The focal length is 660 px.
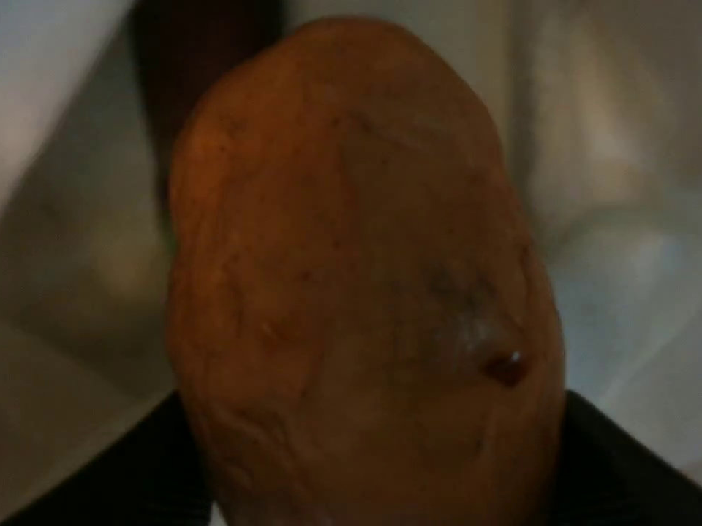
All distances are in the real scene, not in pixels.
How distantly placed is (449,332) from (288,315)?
0.066 ft

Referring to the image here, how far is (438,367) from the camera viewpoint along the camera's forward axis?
0.267 feet

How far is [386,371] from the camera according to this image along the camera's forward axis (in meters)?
0.080

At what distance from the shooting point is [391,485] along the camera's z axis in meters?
0.080

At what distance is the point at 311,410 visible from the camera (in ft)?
0.261

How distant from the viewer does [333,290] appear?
0.264 feet

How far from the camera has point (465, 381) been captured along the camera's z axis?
0.270ft

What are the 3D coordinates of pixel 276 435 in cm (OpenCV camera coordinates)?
(-0.9, 2.1, 8.1)

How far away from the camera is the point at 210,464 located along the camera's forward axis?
89 mm

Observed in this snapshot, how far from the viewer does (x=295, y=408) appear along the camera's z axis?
0.080m

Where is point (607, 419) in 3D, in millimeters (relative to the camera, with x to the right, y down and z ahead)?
(40, 24, 101)

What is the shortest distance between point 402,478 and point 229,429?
2.3 cm

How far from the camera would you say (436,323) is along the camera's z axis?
0.082m

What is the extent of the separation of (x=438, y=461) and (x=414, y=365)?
12 mm

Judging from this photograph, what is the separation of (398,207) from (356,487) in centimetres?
3.5

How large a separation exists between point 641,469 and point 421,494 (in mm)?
30

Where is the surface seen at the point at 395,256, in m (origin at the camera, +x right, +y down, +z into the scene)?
(0.006, -0.001, 0.082)
